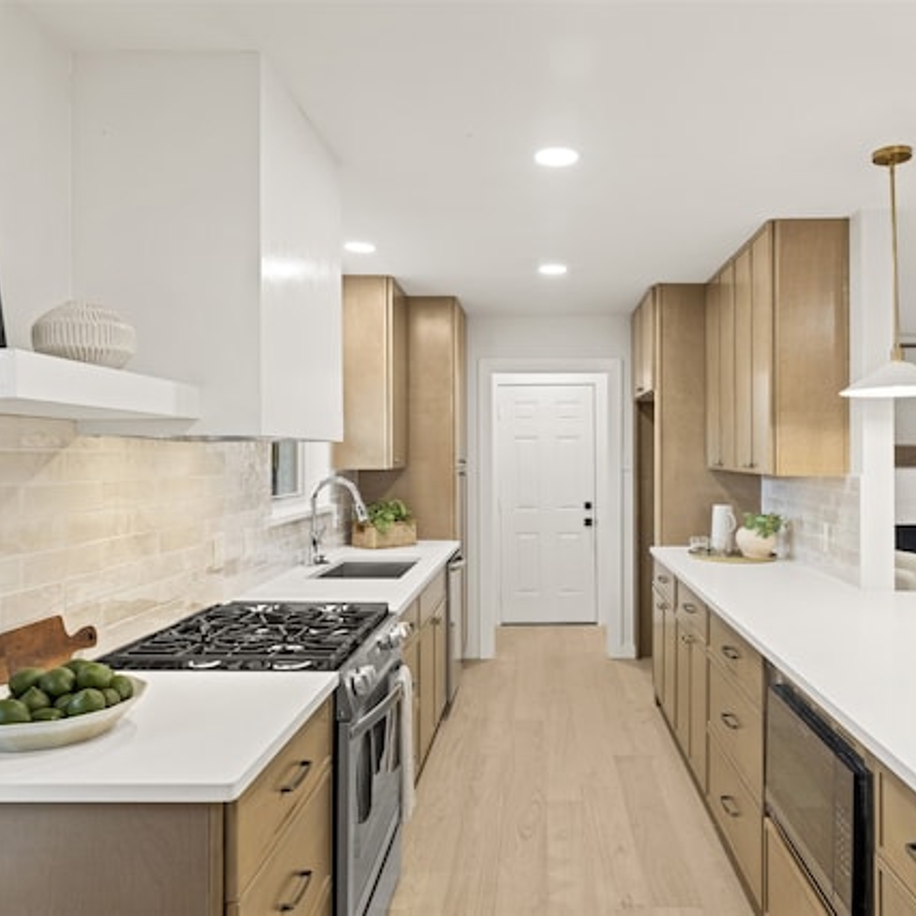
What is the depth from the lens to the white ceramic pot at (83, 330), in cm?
164.8
